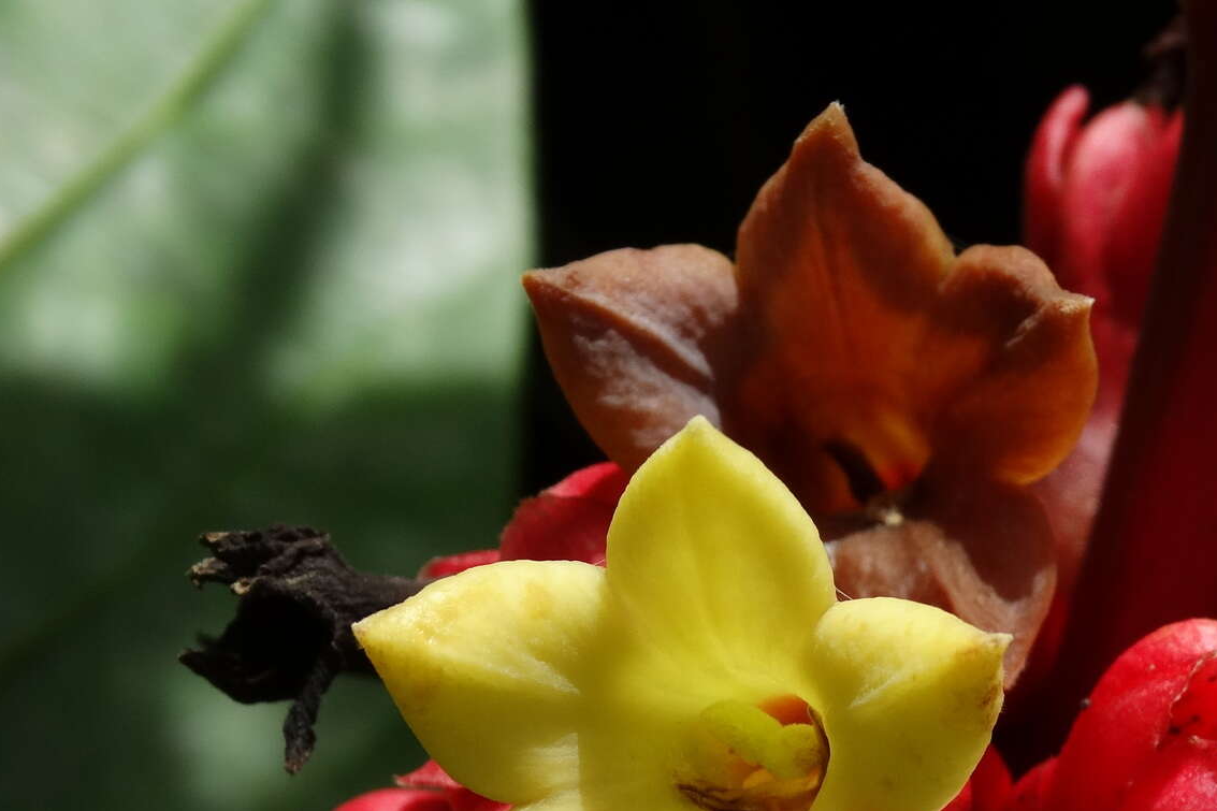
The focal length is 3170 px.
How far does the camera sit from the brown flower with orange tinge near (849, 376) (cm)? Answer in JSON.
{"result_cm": 13.7}

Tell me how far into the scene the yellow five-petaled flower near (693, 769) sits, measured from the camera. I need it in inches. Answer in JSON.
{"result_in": 4.9}

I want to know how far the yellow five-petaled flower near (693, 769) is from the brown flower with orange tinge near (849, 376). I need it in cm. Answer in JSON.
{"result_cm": 2.2}

